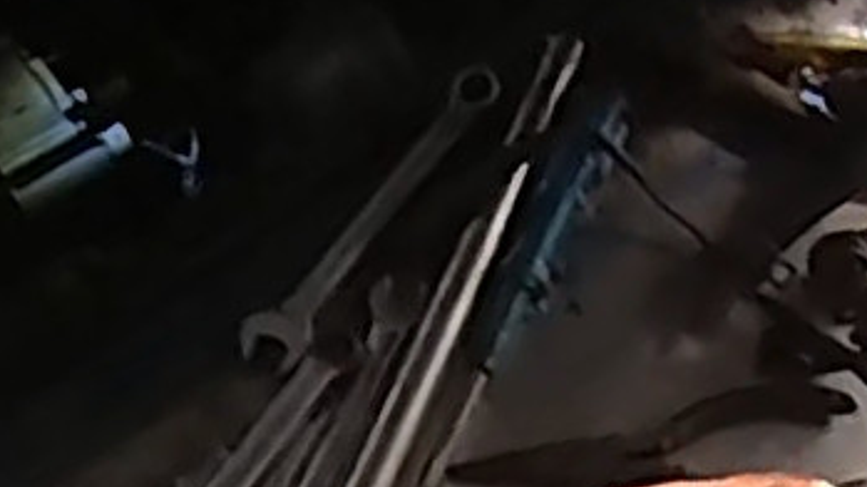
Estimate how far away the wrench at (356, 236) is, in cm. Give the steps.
Opposite edges: (498, 77), (251, 359)
Physical size across the view ≈ 16.1 cm
Apparent size = sqrt((498 - 251)^2 + (359 - 77)^2) = 375 px
Focal length ≈ 1420 px
Depth = focal length * physical size / apparent size = 1420 * 16.1 / 375 = 61.0 cm
